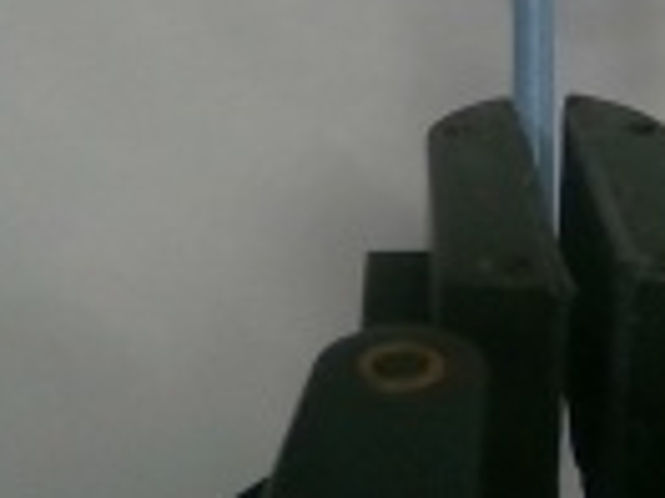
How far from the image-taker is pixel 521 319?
0.244ft

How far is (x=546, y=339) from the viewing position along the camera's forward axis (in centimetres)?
7.4

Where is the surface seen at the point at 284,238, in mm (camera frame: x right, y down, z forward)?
(-5, -1, 132)

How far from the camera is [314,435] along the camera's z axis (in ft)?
0.209

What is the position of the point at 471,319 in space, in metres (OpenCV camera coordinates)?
(0.010, 0.005, 0.075)

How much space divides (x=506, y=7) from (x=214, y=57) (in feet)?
0.123

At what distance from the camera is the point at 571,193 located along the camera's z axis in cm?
9.2

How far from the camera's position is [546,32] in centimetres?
13.2

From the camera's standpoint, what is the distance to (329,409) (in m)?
0.066

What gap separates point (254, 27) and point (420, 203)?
3.2 centimetres

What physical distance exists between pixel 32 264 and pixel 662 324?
0.277ft

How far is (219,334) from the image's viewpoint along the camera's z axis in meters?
0.130

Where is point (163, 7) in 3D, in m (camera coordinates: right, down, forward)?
(-0.021, -0.031, 0.141)

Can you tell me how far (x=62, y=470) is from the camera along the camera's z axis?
0.420 feet

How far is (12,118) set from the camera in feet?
0.457
